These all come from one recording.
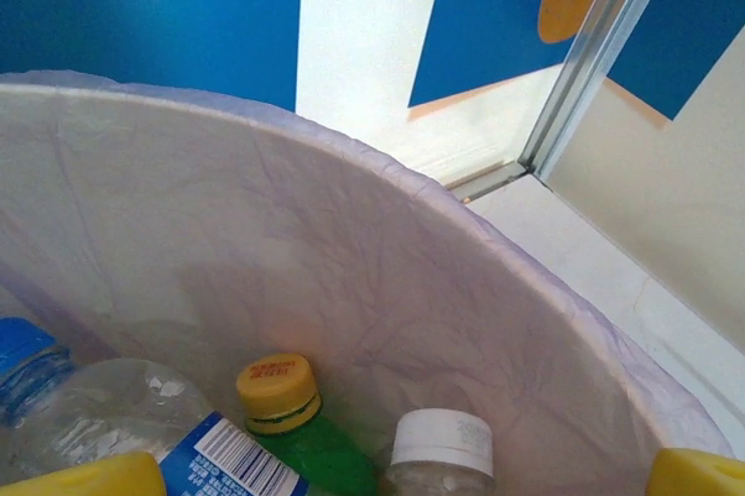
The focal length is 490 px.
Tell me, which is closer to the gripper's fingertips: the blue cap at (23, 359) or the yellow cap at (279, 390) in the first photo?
The yellow cap.
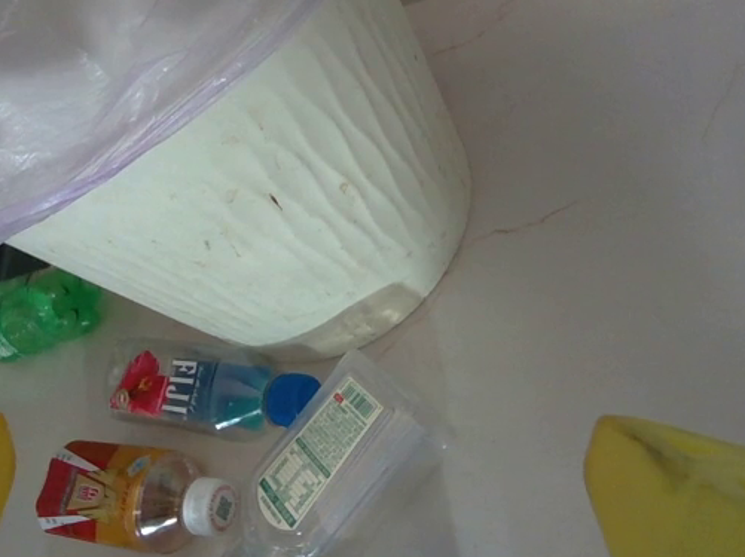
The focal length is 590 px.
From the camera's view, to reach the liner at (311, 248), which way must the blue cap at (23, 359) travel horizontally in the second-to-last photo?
Right.
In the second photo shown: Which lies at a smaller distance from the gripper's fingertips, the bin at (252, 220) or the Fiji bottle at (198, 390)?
The bin.
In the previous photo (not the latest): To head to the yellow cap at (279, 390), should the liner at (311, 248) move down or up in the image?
Down.
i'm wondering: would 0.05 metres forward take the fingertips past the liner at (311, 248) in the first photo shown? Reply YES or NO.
NO.
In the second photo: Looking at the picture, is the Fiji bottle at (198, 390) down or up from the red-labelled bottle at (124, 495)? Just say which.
Up.
